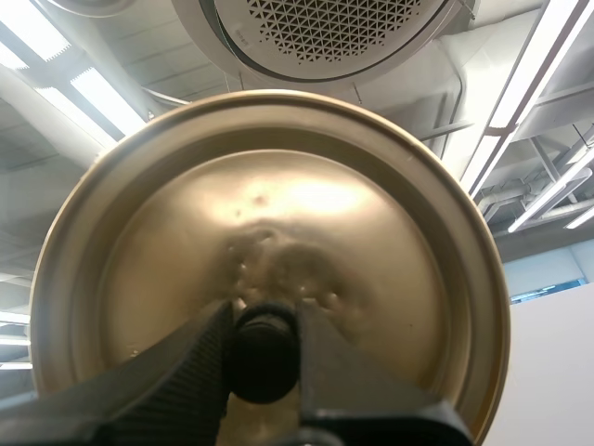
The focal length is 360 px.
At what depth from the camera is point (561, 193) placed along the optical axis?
328.4 centimetres

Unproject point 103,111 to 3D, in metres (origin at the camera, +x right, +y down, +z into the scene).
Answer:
(-0.751, -0.412, 1.343)

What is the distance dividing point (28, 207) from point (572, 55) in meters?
3.287

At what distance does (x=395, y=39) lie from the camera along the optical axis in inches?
47.43

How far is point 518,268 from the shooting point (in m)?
4.048

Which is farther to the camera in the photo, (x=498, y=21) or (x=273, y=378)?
(x=498, y=21)

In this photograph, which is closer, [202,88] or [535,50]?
[535,50]

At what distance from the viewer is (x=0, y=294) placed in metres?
3.219

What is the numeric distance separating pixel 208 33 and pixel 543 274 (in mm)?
4327

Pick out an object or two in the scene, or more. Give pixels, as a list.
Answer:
- golden lid (278, 213)

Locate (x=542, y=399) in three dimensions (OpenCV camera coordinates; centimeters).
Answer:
(33.9, 25.1, 50.6)

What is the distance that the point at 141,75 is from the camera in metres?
2.071

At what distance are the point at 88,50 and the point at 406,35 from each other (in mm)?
1070

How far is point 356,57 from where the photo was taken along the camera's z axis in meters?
1.219

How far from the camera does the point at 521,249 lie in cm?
409.3

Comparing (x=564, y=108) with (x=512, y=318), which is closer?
(x=512, y=318)

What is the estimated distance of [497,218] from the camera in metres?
3.955

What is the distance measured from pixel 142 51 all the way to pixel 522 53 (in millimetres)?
1860
